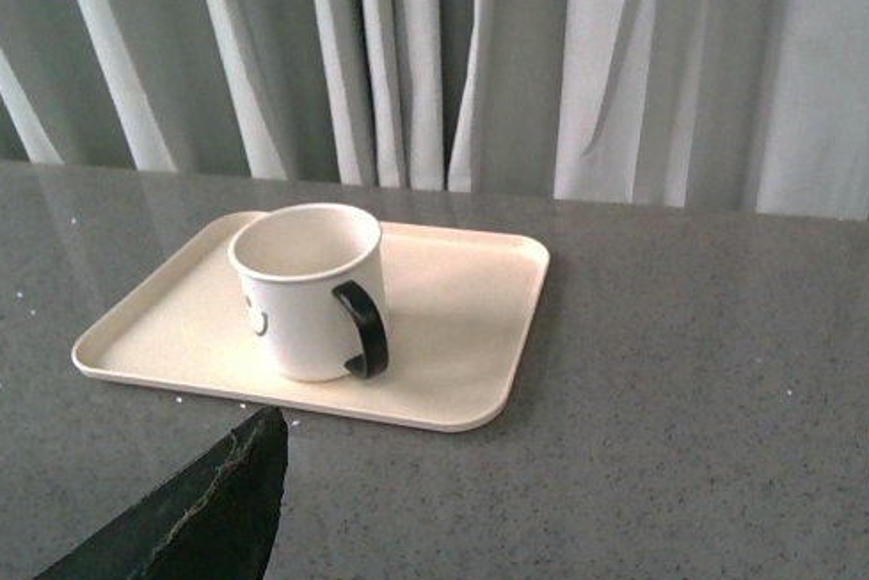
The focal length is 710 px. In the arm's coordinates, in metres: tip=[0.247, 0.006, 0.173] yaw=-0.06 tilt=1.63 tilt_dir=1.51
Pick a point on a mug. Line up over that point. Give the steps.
Mug: at (304, 287)
Where the gripper would land: below the picture
Error right in the picture ≈ -0.141 m
Error up in the picture ≈ 0.289 m
Picture right, in the arm's axes = (cos(yaw), sin(yaw)) = (cos(-0.06), sin(-0.06)) = (0.998, -0.060)
Picture up, in the arm's axes = (-sin(yaw), cos(yaw)) = (0.060, 0.998)
Move = error right · picture right + error up · picture up = -0.141 · (0.998, -0.060) + 0.289 · (0.060, 0.998) = (-0.123, 0.297) m
Target = tip + move = (0.247, 0.006) + (-0.123, 0.297) = (0.124, 0.303) m
Length of the move = √((-0.123)² + 0.297²) = 0.321 m
Already lined up (within 0.02 m)? 0.321 ≥ 0.02, so no
